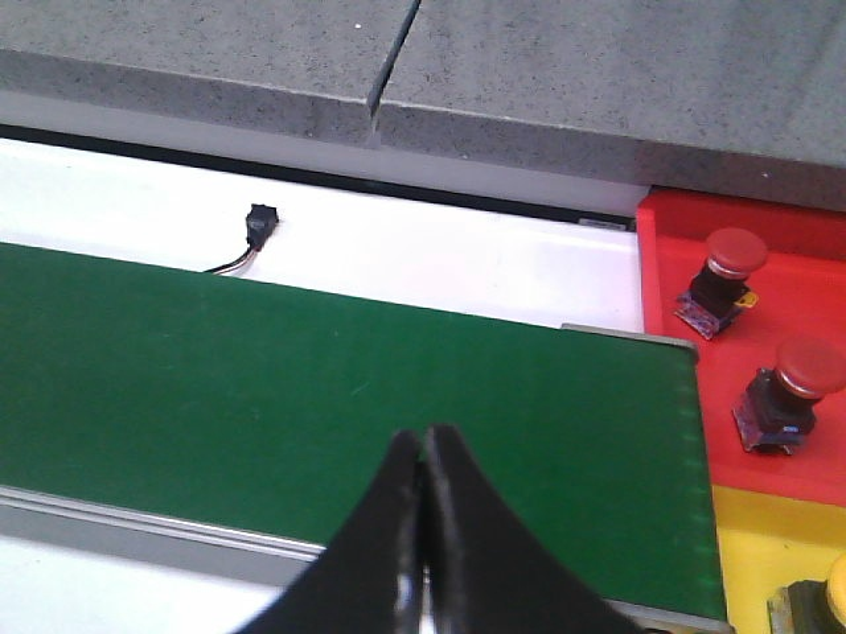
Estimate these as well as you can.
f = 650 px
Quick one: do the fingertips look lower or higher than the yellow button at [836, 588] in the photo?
Higher.
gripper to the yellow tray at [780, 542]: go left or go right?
Right.
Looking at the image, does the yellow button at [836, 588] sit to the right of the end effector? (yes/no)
Yes.
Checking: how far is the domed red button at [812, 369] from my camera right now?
358 mm.
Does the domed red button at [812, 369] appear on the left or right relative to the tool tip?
Right.
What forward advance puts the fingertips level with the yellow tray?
204 mm.
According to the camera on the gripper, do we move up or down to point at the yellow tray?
Down.
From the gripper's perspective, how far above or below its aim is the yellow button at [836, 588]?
146 mm down.
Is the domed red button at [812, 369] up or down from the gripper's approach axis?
Down.
